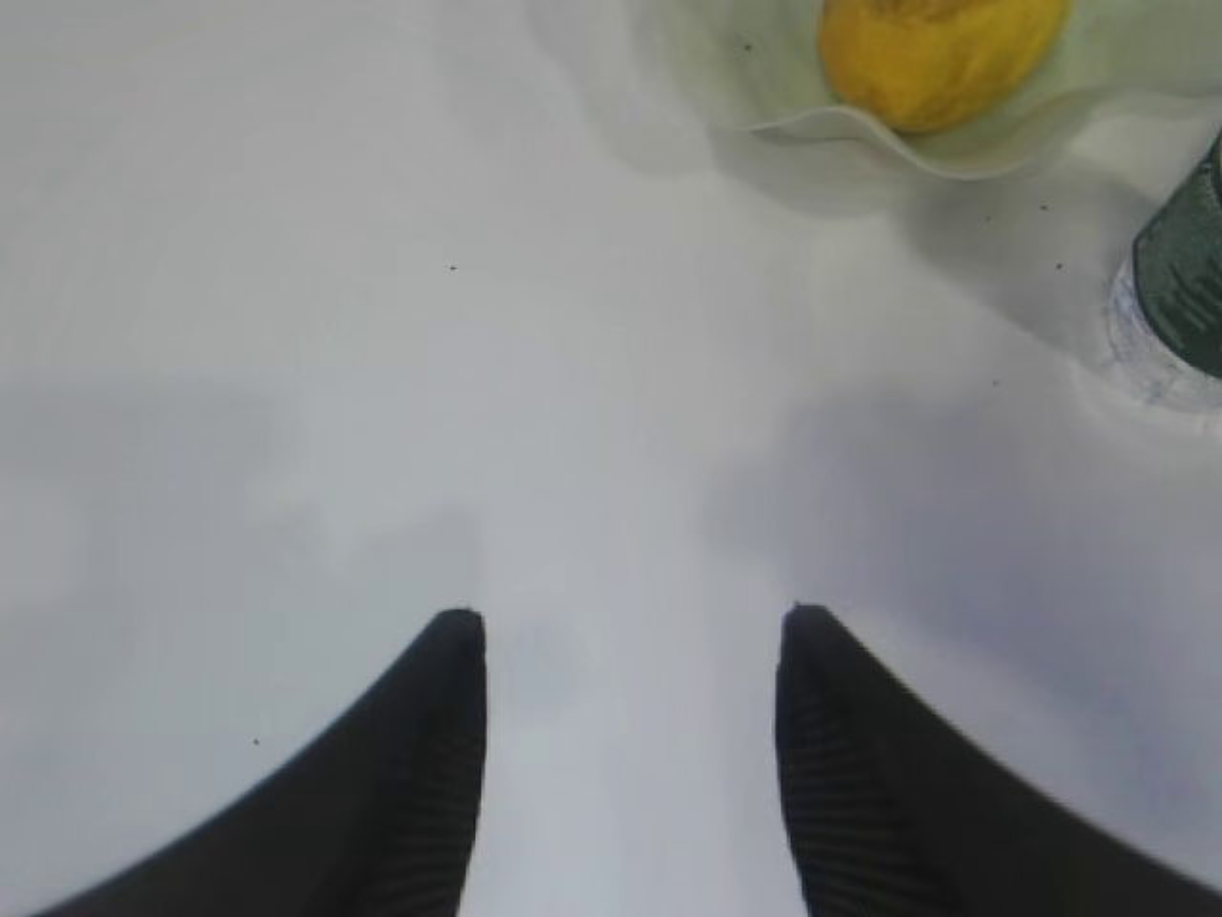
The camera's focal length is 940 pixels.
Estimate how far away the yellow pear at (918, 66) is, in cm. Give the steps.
True size ≈ 6.2 cm
Opposite edges: (823, 66), (1035, 66)
Size in pixels = 1035 - 823 = 212 px
Depth = focal length * true size / size in pixels = 940 * 6.2 / 212 = 27.5 cm
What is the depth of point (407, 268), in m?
0.328
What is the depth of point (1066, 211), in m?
0.304
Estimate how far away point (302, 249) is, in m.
0.337
